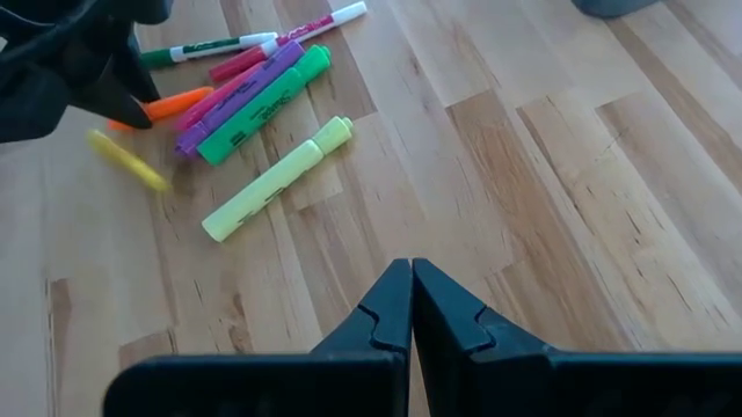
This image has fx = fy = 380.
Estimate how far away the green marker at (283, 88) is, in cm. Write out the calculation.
Real span ≈ 12.1 cm
Edges: (204, 158), (328, 50)
Span in pixels = √((328 - 204)² + (158 - 50)²) = 164 px
Distance = focal length · real span / span in pixels = 380 · 12.1 / 164 = 28.0 cm
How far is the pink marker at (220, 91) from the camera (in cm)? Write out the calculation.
Real span ≈ 7.2 cm
Edges: (177, 129), (248, 68)
Span in pixels = √((248 - 177)² + (129 - 68)²) = 94 px
Distance = focal length · real span / span in pixels = 380 · 7.2 / 94 = 29.1 cm
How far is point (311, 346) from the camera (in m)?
0.230
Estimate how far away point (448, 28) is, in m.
0.290
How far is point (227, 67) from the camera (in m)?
0.299
